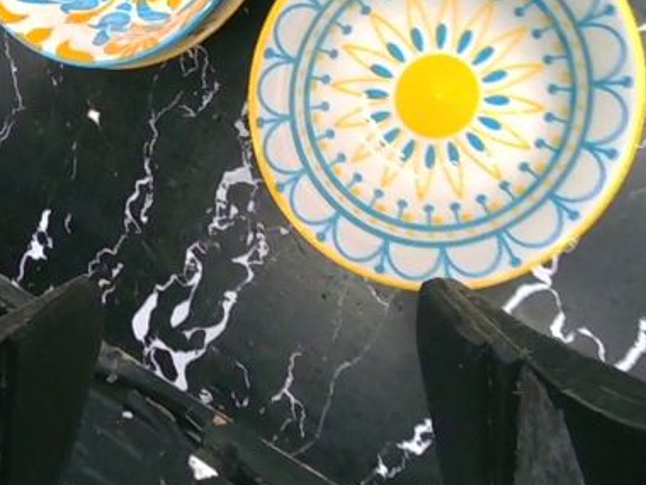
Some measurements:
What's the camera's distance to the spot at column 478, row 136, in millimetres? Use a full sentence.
The spot at column 478, row 136 has a depth from the camera of 252 millimeters.
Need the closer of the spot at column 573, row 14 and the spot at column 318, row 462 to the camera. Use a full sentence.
In the comparison between the spot at column 573, row 14 and the spot at column 318, row 462, the closer to the camera is the spot at column 573, row 14.
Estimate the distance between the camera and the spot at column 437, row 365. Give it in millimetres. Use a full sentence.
By my estimate, the spot at column 437, row 365 is 135 millimeters from the camera.
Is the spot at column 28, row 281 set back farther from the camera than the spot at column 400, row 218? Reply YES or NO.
YES
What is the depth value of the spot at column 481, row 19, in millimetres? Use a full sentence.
The spot at column 481, row 19 lies at roughly 239 millimeters from the camera.
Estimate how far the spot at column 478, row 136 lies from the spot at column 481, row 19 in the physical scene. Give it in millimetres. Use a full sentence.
As the crow flies, the spot at column 481, row 19 to the spot at column 478, row 136 is 42 millimeters.
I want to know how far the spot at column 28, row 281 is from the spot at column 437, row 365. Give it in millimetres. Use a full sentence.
Going straight from the spot at column 28, row 281 to the spot at column 437, row 365 covers 256 millimeters.
